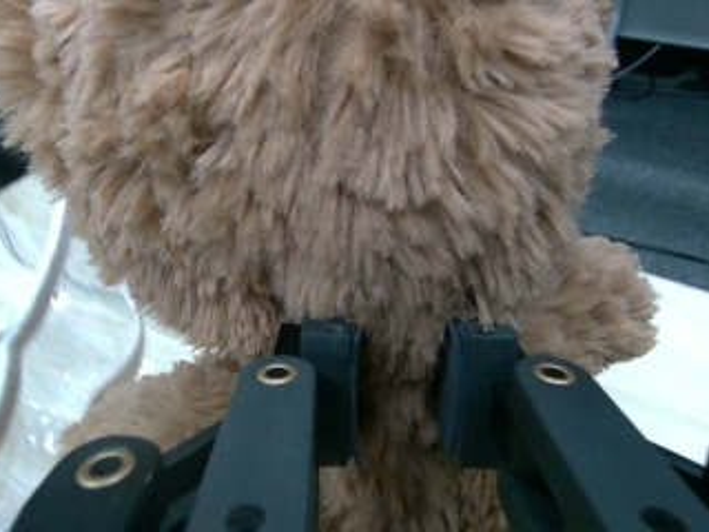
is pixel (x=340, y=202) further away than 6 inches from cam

no

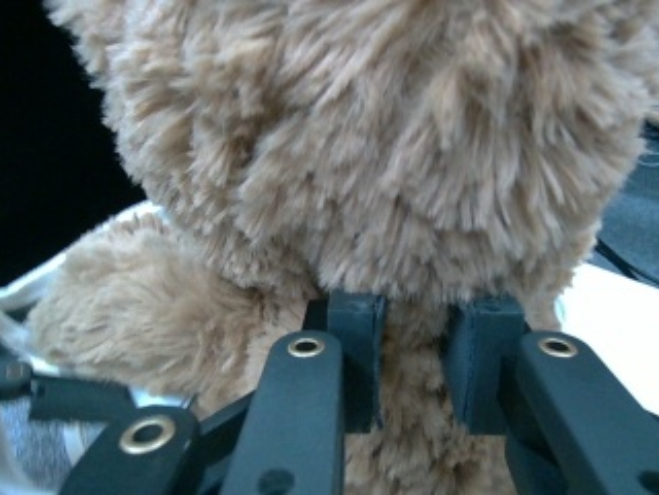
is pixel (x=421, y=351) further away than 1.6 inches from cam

yes

